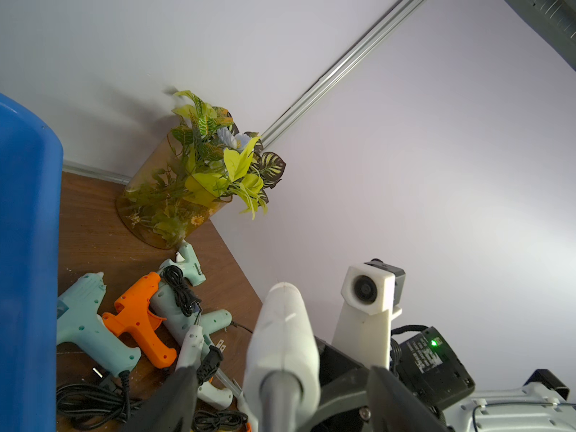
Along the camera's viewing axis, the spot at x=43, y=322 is 0.145 metres out.
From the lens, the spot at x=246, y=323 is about 0.554 metres away.
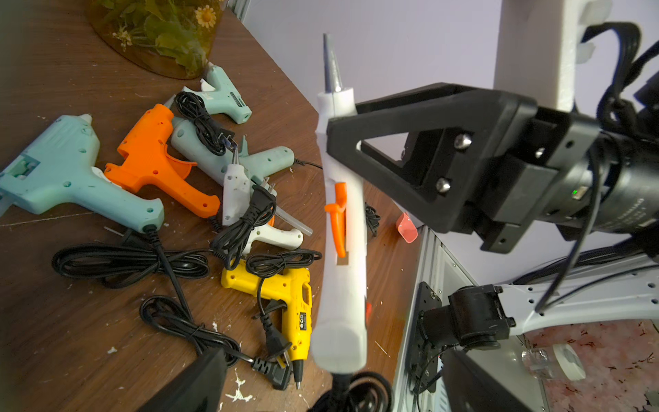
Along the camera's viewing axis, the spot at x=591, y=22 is 0.108 metres out.
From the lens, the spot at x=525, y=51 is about 0.118 metres away.
